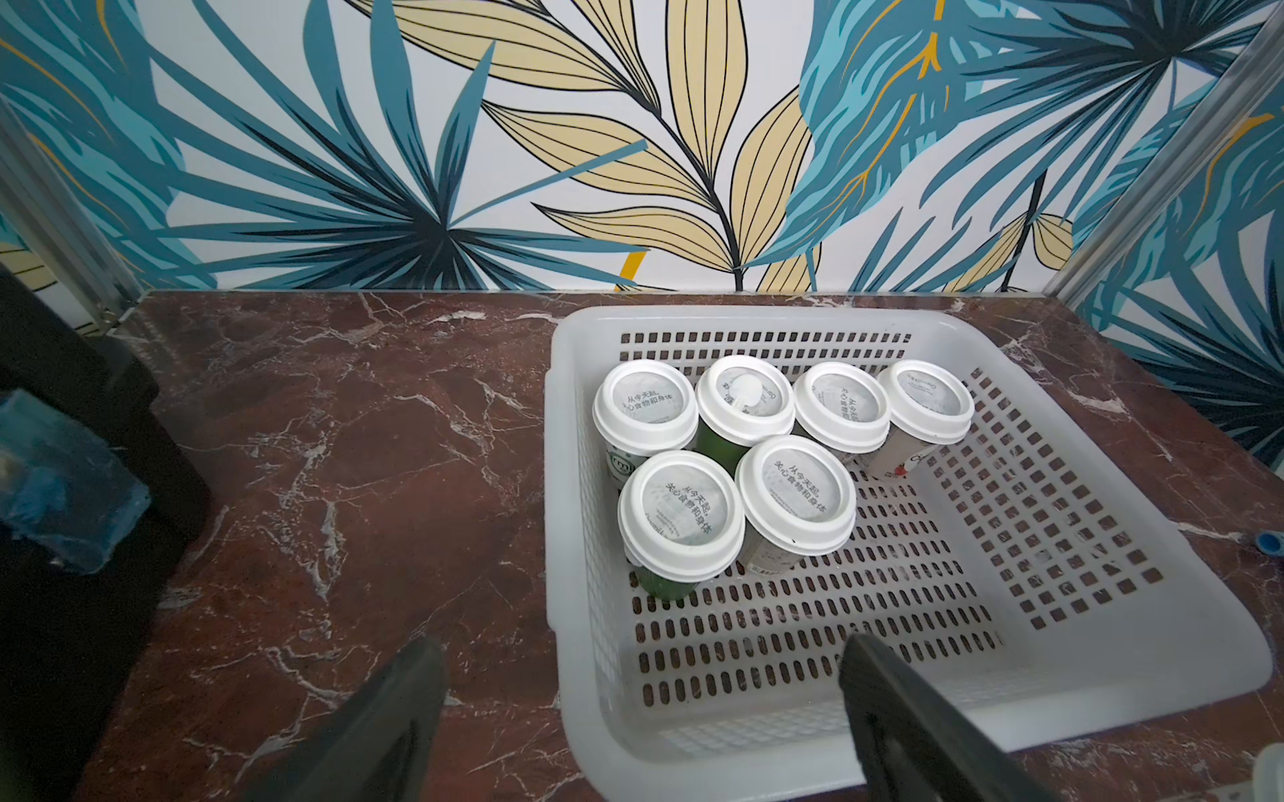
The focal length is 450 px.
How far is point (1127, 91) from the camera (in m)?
0.518
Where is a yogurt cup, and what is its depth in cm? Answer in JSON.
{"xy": [796, 486], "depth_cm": 28.3}
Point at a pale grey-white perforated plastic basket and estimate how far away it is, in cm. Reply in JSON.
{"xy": [1010, 566], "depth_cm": 32.2}
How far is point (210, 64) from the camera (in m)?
0.354
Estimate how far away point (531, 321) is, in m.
0.470
